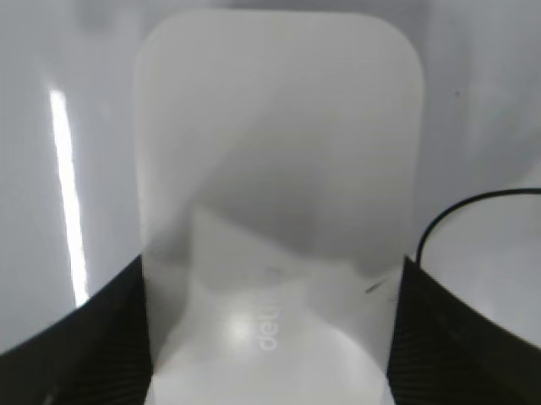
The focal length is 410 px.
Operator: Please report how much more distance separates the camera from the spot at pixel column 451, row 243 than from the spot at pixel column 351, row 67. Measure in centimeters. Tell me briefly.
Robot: Approximately 3.8 cm.
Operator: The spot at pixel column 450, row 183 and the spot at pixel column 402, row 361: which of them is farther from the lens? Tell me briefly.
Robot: The spot at pixel column 450, row 183 is further.
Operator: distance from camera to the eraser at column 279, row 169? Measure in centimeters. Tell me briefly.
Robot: It's about 8.9 cm away.
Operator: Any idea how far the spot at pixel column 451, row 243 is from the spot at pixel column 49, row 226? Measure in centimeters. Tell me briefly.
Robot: Estimated: 12.5 cm.
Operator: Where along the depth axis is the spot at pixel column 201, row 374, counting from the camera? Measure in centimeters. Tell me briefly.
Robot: 10.4 cm or so.
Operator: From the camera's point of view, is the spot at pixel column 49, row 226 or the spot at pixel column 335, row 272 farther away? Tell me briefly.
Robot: The spot at pixel column 49, row 226.
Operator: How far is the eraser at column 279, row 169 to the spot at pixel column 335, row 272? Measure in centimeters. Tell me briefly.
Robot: Best guess: 2.8 cm.
